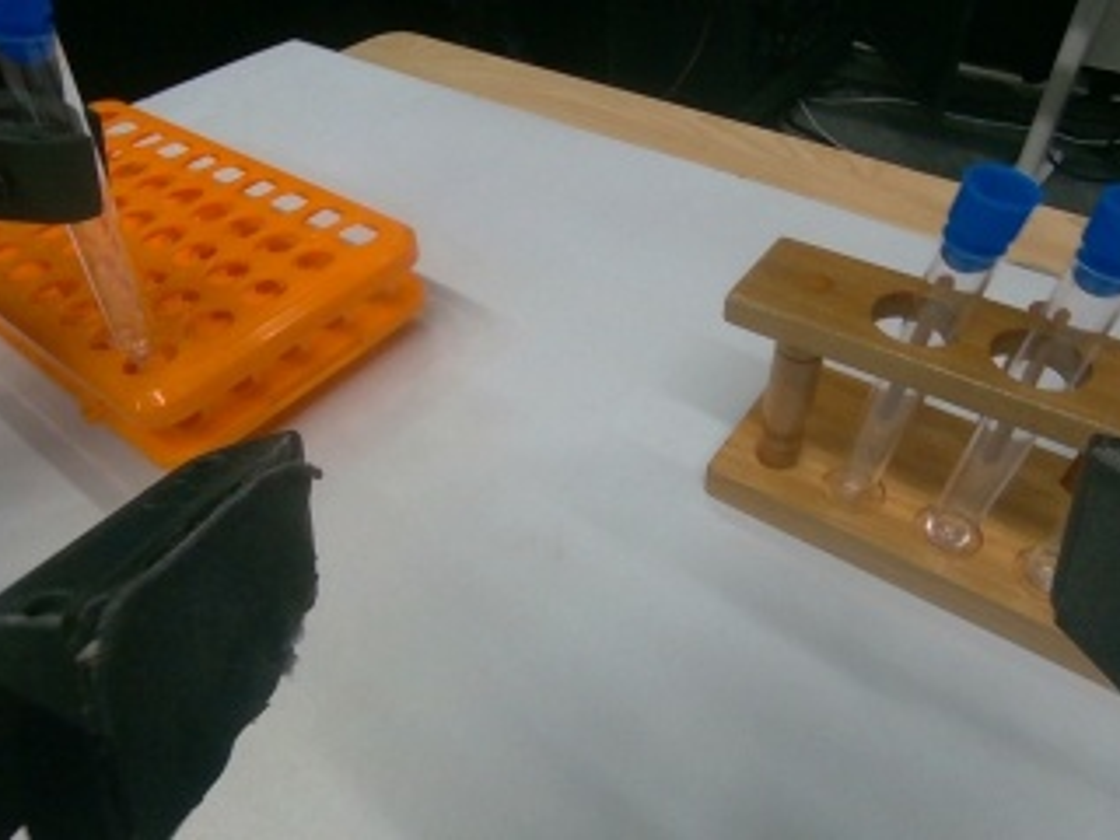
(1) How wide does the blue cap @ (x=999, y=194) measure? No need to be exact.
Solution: 15 mm.
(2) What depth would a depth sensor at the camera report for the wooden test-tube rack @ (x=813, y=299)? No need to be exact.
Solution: 198 mm.
